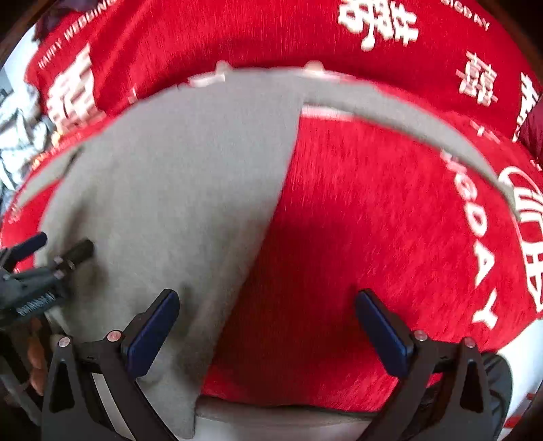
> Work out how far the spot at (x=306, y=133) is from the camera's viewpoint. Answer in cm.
19.6 centimeters
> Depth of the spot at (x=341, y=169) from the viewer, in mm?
167 millimeters
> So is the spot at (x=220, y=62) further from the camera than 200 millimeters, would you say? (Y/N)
Y
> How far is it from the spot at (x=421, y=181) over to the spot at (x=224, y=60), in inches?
17.4 inches
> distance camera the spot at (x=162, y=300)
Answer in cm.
9.8 centimeters
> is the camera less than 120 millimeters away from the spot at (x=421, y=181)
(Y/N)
N
